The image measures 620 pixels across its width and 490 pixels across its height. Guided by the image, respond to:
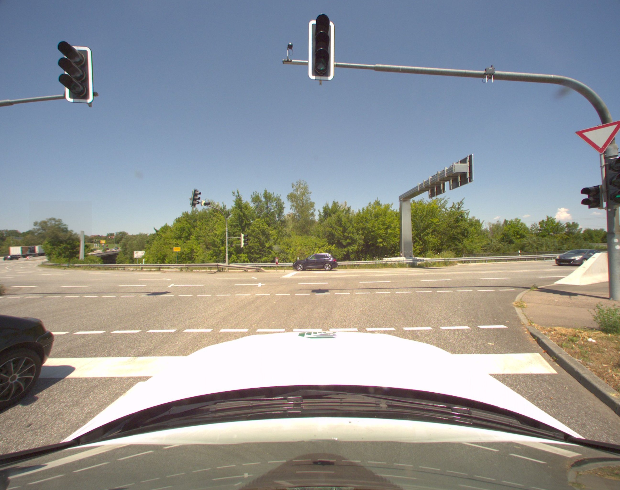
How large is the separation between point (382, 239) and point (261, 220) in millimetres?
20381

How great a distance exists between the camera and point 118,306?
22.1ft

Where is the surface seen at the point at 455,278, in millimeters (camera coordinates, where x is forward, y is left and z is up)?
(11625, -7059, -1721)

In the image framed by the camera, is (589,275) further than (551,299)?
Yes

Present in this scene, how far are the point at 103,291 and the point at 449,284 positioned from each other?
14.3m

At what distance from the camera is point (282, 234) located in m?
32.1

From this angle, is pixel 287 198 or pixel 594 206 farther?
pixel 287 198

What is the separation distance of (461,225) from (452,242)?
3.56 metres

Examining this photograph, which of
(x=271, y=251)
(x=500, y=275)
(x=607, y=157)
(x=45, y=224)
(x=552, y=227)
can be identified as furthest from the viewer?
(x=552, y=227)

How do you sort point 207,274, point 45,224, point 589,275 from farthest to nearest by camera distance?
point 45,224
point 207,274
point 589,275

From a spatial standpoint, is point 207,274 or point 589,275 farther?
point 207,274

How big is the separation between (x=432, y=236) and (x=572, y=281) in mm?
22781

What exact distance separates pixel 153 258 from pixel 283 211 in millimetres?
25812

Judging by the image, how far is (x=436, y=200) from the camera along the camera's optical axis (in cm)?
3148

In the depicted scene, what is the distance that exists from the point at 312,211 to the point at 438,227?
19.1m

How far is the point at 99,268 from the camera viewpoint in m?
31.4

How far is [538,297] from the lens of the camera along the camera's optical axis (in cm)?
633

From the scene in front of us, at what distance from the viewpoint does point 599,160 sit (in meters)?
6.01

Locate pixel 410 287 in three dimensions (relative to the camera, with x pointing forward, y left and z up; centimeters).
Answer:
(898, -372, -167)

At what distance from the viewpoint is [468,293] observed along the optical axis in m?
7.36

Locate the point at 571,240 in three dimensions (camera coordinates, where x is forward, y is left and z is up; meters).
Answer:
(67.07, -74.37, 0.95)

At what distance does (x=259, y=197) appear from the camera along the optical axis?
3433 cm

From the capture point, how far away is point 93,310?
20.5ft
